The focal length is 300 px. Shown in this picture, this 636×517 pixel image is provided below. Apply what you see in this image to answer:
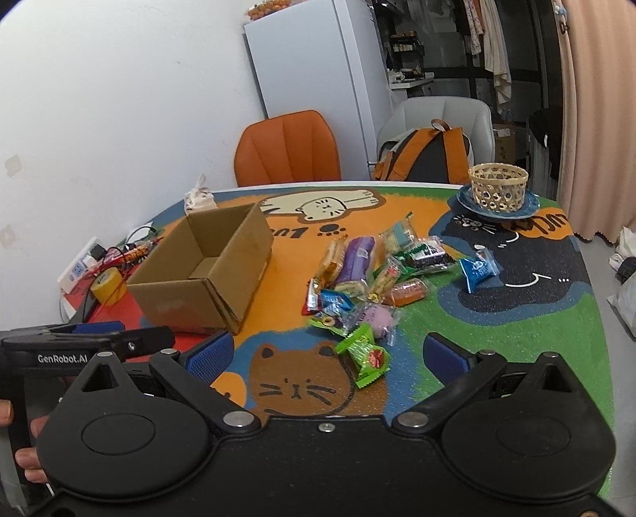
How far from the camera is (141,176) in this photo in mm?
879

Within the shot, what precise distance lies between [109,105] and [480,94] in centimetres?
325.3

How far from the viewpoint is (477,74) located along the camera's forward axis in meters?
2.367

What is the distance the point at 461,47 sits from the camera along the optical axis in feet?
7.548

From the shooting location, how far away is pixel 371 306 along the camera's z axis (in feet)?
1.115

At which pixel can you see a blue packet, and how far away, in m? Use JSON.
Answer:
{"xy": [479, 271], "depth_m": 0.341}

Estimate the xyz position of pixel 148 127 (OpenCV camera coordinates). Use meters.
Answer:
(-0.645, -0.490, 0.858)

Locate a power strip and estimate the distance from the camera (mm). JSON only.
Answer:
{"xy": [78, 271], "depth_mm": 636}

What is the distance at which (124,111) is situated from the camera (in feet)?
2.475

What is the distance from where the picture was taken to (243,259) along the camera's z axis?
1.312 ft

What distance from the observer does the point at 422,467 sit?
42 mm

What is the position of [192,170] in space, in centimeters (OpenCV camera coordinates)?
(-53.8, -36.8, 107.1)

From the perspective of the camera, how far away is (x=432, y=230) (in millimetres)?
486

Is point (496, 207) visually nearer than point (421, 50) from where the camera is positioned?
Yes

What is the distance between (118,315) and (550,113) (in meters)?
2.110

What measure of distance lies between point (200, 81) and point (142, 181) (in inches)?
19.82

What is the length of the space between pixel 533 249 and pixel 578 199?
1.421 m

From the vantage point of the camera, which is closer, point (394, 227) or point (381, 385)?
point (381, 385)

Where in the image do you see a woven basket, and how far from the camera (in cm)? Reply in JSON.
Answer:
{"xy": [499, 187], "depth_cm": 41.6}

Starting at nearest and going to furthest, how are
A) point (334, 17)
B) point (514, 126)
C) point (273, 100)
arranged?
point (334, 17) < point (273, 100) < point (514, 126)

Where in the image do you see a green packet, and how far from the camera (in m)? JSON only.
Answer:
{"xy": [364, 354], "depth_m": 0.283}
